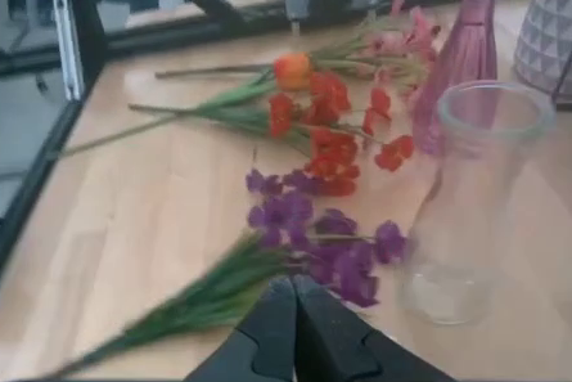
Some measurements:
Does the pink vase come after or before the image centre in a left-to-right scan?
after
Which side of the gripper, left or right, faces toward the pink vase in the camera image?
right
